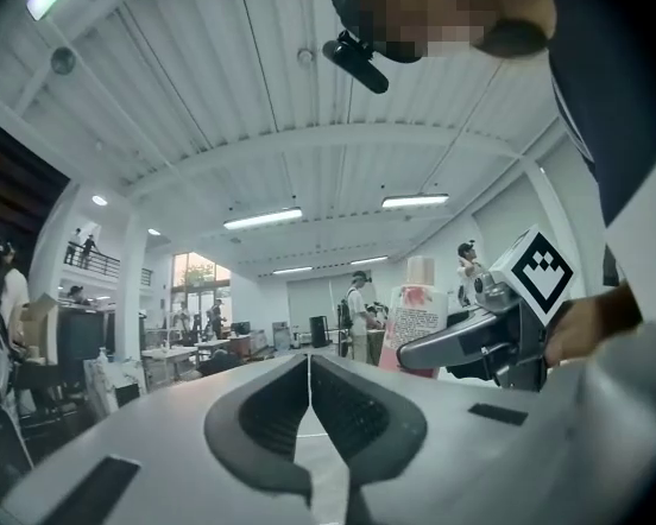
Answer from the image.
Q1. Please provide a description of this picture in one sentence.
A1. A wide-angle view from a gripper shows a large indoor hall with a white ceiling and several people in the background, while a pink and white bottle stands near a second gripper bearing a black and white patterned cube.

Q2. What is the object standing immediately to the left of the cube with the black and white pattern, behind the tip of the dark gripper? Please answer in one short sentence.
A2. It is a pink and white bottle.

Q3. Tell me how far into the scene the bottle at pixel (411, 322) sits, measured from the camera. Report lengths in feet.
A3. roughly 0.6 feet

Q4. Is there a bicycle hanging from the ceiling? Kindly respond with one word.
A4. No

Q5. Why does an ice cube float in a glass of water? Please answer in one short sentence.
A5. Ice floats because it is less dense than liquid water.

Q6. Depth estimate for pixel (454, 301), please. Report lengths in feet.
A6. roughly 12.2 feet

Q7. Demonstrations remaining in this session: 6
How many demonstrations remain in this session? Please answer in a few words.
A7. 6 demonstrations

